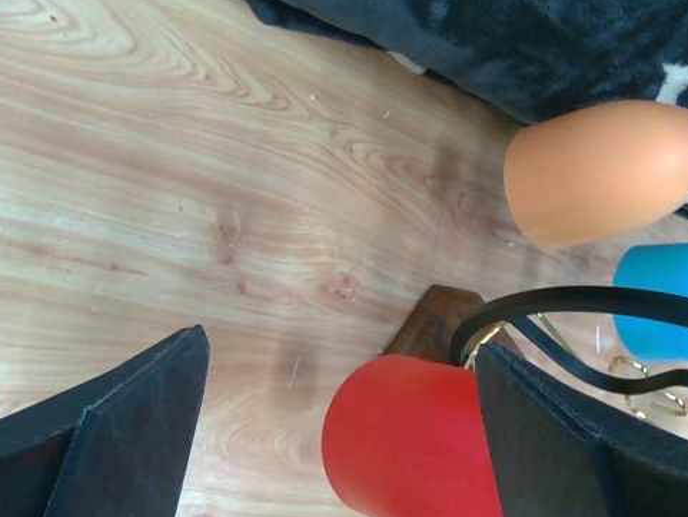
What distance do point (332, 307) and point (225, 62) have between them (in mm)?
172

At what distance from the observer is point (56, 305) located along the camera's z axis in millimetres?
288

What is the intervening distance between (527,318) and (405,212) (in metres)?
0.143

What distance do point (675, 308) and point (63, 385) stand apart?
29.7 cm

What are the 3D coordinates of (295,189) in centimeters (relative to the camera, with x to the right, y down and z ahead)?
(-3.2, -4.5, 37.3)

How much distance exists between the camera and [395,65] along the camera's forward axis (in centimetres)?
42.9

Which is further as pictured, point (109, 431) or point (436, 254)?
point (436, 254)

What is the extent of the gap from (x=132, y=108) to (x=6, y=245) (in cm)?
10.1

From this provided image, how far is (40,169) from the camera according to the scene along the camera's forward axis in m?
0.288

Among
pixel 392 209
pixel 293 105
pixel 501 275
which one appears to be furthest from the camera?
pixel 501 275

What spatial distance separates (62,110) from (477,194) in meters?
0.316

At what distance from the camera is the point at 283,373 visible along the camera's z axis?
1.182ft

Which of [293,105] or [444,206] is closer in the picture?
[293,105]

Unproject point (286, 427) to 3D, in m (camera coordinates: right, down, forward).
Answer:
(-0.037, 0.110, 0.359)

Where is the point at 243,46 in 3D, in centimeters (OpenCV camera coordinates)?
(-6.4, -13.5, 35.8)

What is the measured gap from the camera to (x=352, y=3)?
0.311m

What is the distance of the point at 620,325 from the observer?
388 millimetres

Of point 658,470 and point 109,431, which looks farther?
point 109,431

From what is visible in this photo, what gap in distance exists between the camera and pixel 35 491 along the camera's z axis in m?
0.067

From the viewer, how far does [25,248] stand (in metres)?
0.281

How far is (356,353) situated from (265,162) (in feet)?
0.476

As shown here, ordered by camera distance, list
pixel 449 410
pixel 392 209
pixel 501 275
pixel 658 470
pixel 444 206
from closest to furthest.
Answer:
pixel 658 470 → pixel 449 410 → pixel 392 209 → pixel 444 206 → pixel 501 275

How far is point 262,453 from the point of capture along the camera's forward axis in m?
0.348
